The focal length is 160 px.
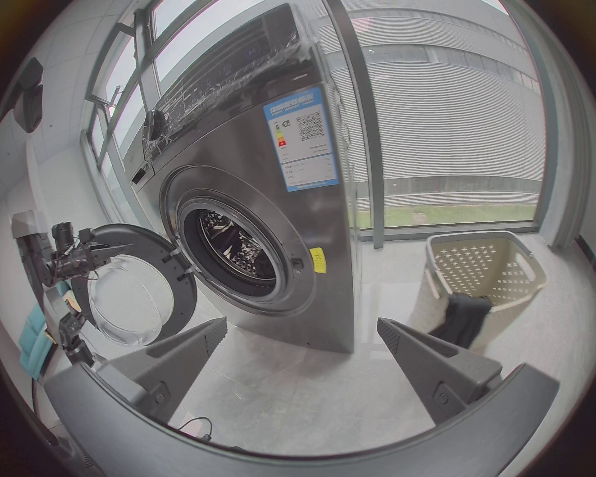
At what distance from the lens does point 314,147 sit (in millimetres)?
165

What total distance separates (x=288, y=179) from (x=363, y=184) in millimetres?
800

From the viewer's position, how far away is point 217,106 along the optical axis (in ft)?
0.520

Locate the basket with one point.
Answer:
(490, 260)

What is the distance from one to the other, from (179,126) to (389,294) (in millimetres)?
886

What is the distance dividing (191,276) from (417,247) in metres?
1.153

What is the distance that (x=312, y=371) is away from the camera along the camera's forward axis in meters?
0.480

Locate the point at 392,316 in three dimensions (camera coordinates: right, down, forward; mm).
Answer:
(394, 331, 573)

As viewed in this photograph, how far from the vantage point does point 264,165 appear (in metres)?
0.197

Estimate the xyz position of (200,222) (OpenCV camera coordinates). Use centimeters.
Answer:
(-29.3, -4.4, 43.5)

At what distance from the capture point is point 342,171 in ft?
0.578

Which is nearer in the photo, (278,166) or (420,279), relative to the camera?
(278,166)

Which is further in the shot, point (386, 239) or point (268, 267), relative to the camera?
point (386, 239)

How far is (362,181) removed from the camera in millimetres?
854

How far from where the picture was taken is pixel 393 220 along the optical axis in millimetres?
966

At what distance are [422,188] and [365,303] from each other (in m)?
0.751

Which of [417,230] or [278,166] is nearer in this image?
[278,166]

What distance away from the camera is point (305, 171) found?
185 mm
